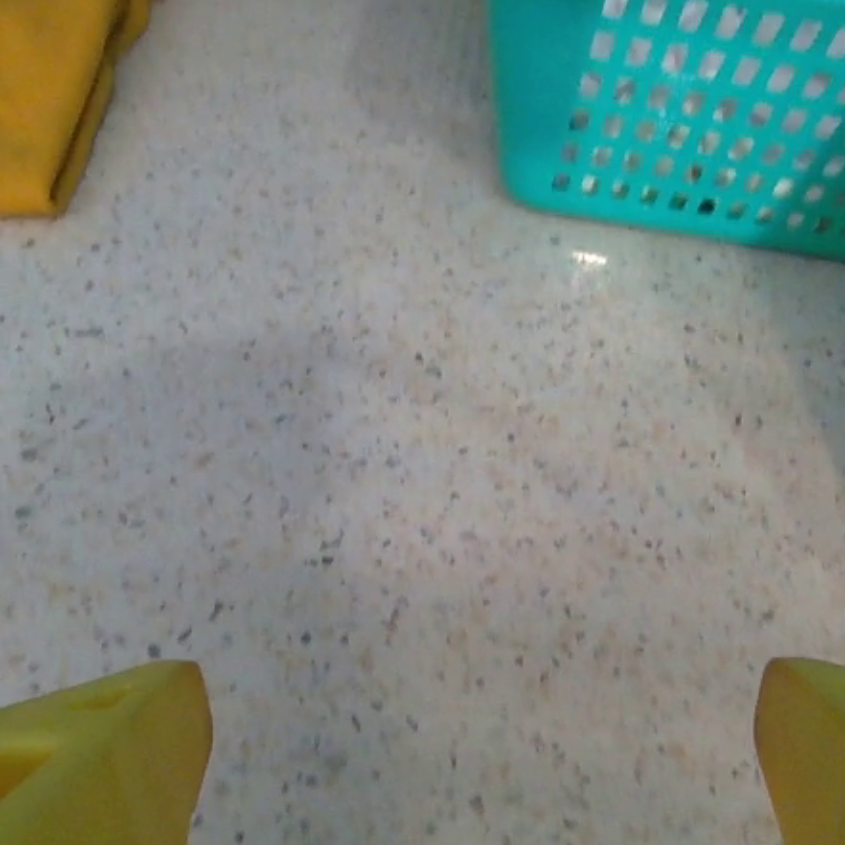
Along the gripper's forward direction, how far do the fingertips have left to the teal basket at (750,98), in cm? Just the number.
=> 17.3
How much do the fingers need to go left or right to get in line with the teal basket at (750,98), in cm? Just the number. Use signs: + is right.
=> +8.1
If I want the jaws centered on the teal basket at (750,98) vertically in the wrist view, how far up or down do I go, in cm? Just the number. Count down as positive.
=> -6.0
